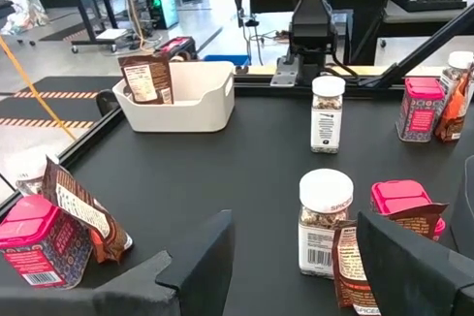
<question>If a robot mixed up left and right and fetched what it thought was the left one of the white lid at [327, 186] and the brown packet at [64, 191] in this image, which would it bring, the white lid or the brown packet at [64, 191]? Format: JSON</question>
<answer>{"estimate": "the white lid"}</answer>
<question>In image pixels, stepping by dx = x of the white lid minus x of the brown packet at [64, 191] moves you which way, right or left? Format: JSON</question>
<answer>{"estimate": "right"}</answer>
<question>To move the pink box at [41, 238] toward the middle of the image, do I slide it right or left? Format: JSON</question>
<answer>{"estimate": "right"}</answer>
